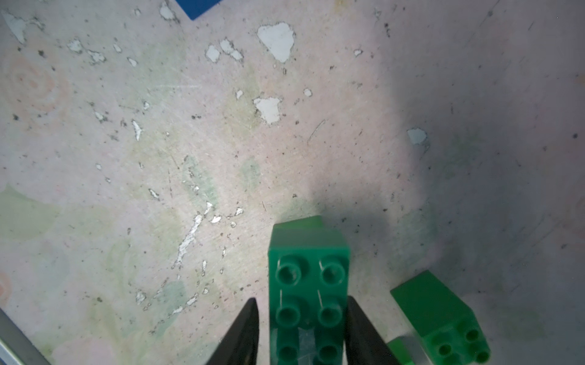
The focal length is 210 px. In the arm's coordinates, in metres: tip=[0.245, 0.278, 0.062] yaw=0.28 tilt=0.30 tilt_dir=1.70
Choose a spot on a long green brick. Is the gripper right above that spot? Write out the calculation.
Long green brick: at (308, 278)
Spot straight below the gripper: (296, 305)
Offset right in the image ≈ 0.004 m
Offset up in the image ≈ 0.021 m
Image right, in the arm's axes = (cos(yaw), sin(yaw)) = (cos(0.28), sin(0.28)) = (0.961, 0.276)
Image up, in the arm's axes = (-sin(yaw), cos(yaw)) = (-0.276, 0.961)
Move = offset right * image right + offset up * image up = 0.004 * (0.961, 0.276) + 0.021 * (-0.276, 0.961) = (-0.002, 0.021) m
Goal = tip + move = (0.245, 0.278) + (-0.002, 0.021) = (0.243, 0.299) m
Distance to move = sqrt((-0.002)^2 + 0.021^2) = 0.021 m
Lined up (within 0.02 m)? 0.021 >= 0.02, so no
